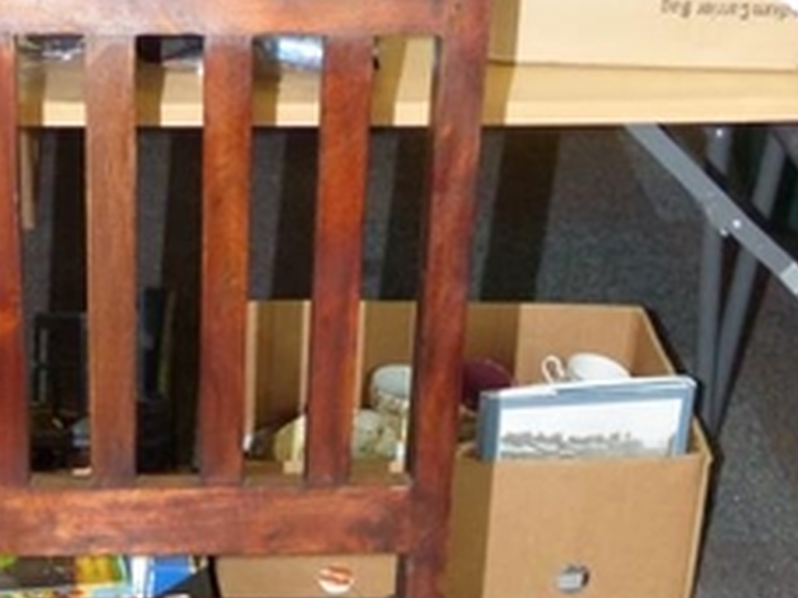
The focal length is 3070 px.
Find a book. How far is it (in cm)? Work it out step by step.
Pixel: (589, 417)
Endpoints: (481, 424), (691, 414)
Size in pixels = √((691 − 481)² + (424 − 414)²) = 210 px
True size ≈ 18.0 cm
Distance = focal length × true size ÷ size in pixels = 3070 × 18.0 ÷ 210 = 263.1 cm
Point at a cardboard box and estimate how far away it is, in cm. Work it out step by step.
Pixel: (519, 505)
Endpoints: (257, 389), (694, 568)
Size in pixels = √((694 − 257)² + (568 − 389)²) = 472 px
True size ≈ 40.9 cm
Distance = focal length × true size ÷ size in pixels = 3070 × 40.9 ÷ 472 = 266.0 cm
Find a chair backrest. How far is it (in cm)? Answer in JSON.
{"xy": [106, 12], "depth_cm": 189.8}
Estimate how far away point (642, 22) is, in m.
2.32
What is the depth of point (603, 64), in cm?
235.1
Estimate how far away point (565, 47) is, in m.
2.34
